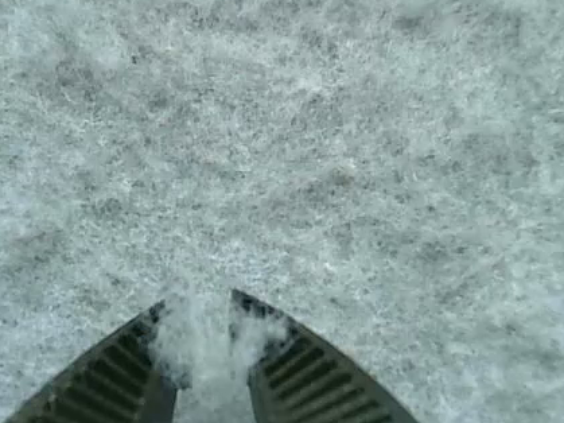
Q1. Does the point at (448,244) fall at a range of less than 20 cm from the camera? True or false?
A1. True

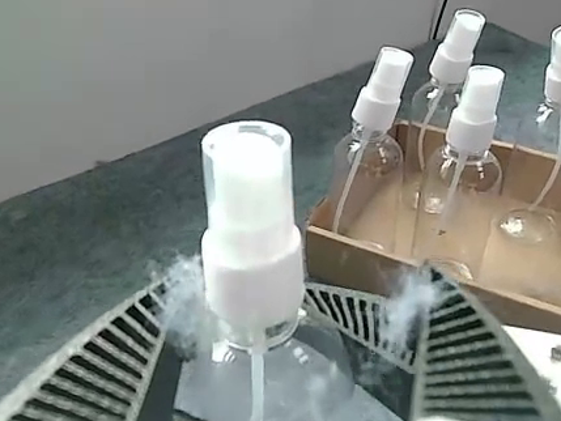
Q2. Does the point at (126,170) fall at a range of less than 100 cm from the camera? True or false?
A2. True

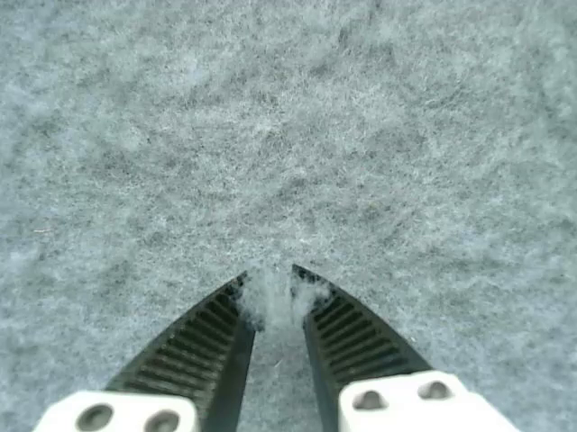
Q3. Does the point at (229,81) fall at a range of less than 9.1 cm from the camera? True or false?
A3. False

